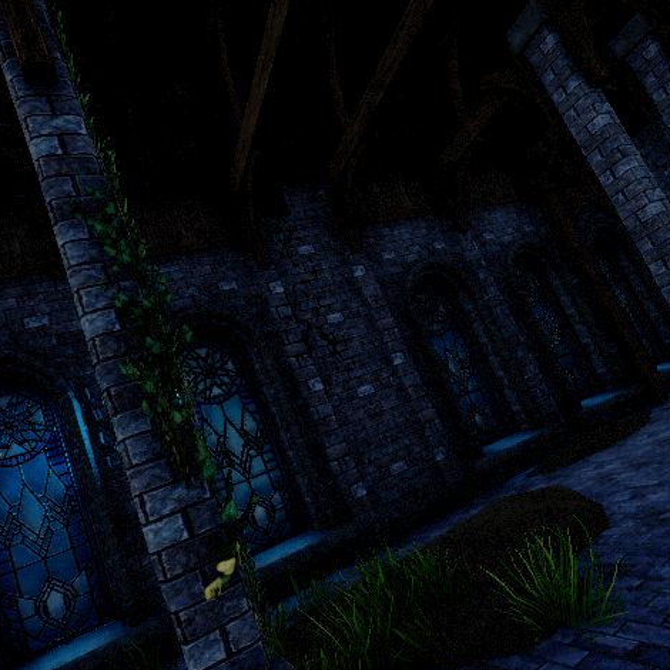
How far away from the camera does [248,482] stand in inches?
287

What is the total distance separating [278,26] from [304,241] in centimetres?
377

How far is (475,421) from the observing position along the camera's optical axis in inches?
375

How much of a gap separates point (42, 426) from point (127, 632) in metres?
3.17

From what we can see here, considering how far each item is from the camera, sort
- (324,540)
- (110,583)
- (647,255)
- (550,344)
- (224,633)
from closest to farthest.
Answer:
(224,633) < (110,583) < (324,540) < (647,255) < (550,344)

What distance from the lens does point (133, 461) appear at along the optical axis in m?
3.03

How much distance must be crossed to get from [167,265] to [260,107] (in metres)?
2.92

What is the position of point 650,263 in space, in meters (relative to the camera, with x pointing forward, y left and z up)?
(7.32, -4.86, 1.07)

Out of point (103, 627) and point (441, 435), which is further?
point (441, 435)

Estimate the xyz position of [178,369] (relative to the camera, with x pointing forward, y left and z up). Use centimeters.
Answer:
(334, 116, -27)

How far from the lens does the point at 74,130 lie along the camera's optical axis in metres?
3.89

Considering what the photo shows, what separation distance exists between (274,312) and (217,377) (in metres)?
1.52

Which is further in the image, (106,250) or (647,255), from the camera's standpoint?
(647,255)

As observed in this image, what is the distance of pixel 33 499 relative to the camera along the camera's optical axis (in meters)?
6.10

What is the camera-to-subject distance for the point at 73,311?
6977mm

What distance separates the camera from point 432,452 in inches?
328

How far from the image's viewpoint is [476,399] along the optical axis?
32.0ft

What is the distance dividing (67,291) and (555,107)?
8.60 metres

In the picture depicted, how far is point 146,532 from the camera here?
9.56ft

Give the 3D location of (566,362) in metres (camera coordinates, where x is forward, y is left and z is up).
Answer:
(11.24, -5.61, -0.73)

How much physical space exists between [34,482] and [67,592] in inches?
62.5

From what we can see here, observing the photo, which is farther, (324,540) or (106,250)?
(324,540)

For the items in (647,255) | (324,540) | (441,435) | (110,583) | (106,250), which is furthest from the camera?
(441,435)
